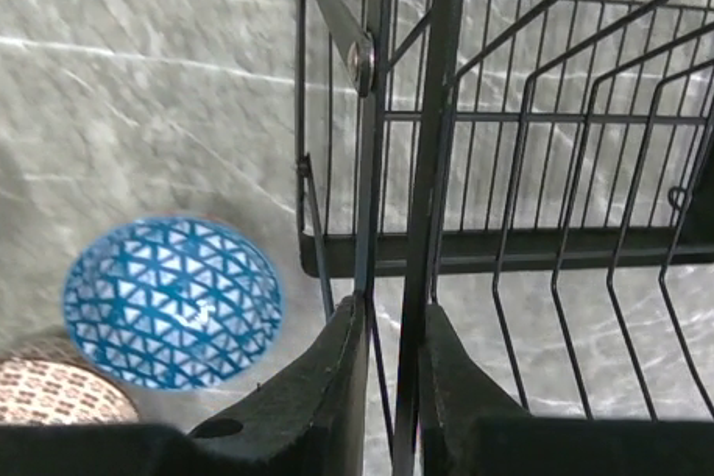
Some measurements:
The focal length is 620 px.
grip width for the blue patterned bowl (centimetres): 11.7
